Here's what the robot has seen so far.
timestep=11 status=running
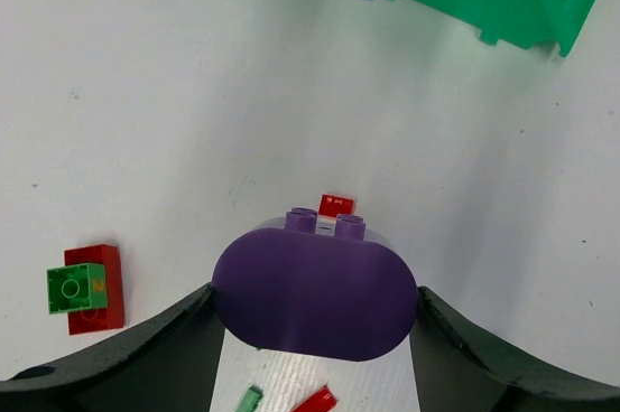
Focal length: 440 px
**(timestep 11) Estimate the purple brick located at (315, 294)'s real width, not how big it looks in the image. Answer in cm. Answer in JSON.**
{"estimate_cm": 3.8}

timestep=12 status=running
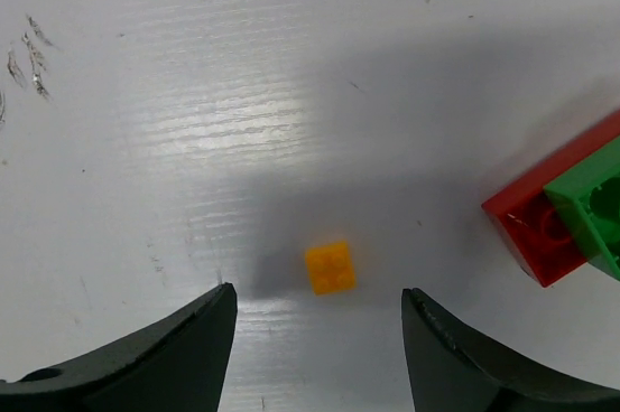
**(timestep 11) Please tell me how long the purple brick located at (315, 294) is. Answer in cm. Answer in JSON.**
{"estimate_cm": 6.2}

